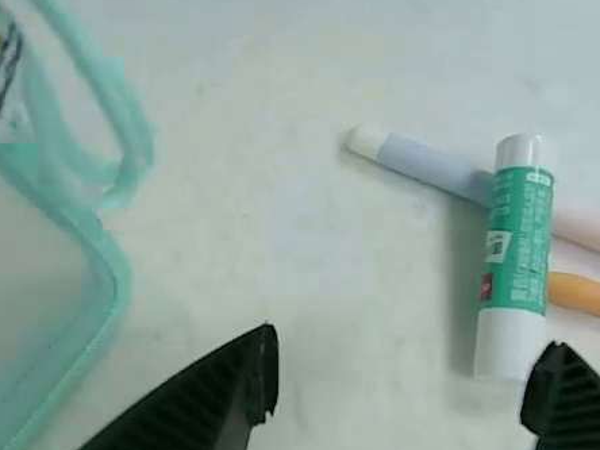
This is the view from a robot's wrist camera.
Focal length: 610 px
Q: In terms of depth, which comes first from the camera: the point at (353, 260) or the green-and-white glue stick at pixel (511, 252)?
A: green-and-white glue stick at pixel (511, 252)
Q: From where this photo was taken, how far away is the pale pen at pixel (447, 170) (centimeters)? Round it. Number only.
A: 23
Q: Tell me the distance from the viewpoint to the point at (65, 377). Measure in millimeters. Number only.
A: 202
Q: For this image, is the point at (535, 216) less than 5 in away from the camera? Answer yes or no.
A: no
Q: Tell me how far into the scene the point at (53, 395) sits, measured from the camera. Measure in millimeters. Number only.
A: 198
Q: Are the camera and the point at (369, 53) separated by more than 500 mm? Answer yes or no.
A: no
